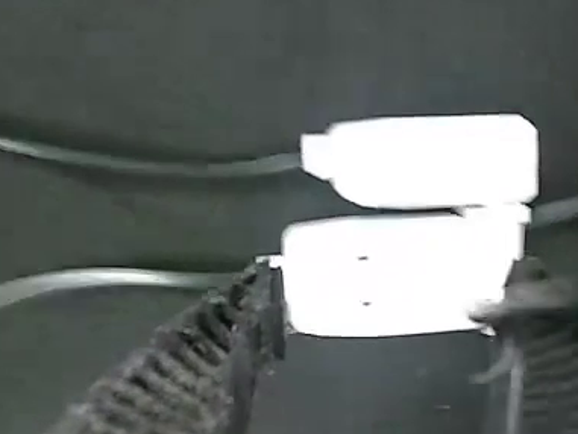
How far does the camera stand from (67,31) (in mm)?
182

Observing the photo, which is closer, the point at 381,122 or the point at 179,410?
the point at 179,410

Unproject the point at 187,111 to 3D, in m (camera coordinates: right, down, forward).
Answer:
(-0.027, -0.028, 0.187)

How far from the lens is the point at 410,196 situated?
6.88 inches

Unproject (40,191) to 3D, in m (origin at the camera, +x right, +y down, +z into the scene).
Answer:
(-0.065, -0.007, 0.186)

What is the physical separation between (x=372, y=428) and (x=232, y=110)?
0.326 ft

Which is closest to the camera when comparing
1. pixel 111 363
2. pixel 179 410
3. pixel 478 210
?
pixel 179 410

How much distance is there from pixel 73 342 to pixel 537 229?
13.4 cm

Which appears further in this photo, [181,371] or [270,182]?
[270,182]

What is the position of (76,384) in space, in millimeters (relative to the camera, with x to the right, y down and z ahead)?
(-56, 45, 192)

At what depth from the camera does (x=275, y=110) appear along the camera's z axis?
18.9cm

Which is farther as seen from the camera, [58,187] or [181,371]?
[58,187]

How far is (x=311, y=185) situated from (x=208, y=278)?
3.8cm

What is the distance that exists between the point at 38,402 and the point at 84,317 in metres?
0.025

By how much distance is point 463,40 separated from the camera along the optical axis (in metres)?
0.192

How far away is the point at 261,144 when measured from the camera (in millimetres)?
190

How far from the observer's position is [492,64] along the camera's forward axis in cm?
19.3

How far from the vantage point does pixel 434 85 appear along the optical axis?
0.632 ft

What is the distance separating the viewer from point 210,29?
18.5cm

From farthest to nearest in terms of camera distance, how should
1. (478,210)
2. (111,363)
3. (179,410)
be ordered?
(111,363)
(478,210)
(179,410)

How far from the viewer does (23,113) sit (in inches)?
7.24

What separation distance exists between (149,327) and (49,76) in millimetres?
71
